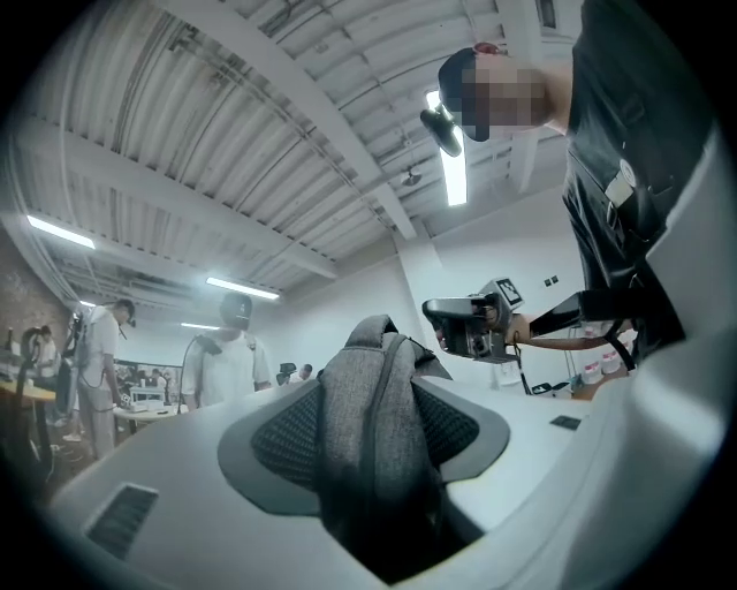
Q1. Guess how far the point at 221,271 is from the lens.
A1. 2755 mm

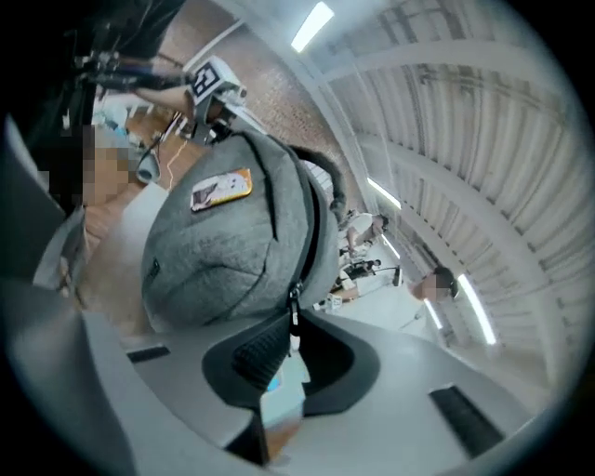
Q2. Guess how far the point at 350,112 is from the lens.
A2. 2475 mm

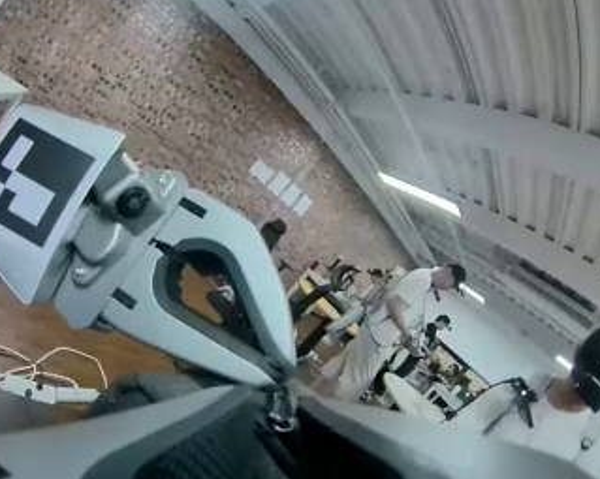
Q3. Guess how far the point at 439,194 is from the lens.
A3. 2856 mm

